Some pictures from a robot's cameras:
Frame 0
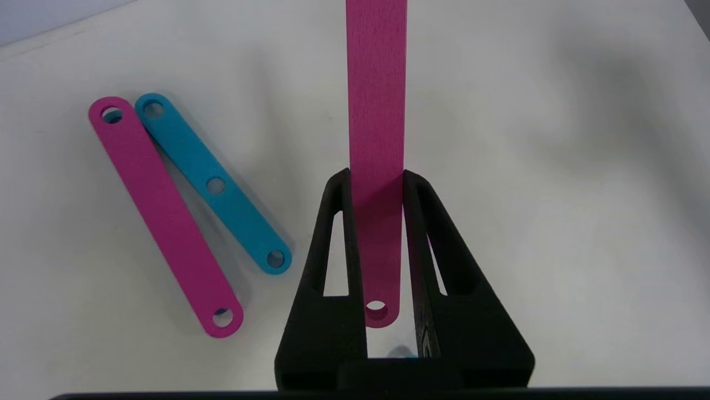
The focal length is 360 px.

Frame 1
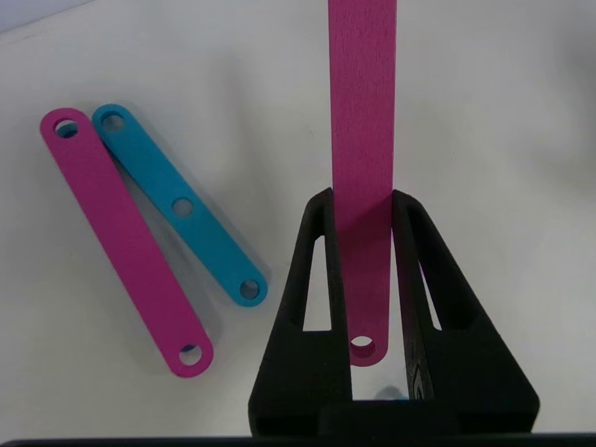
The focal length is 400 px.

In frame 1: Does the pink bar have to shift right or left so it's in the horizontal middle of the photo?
right
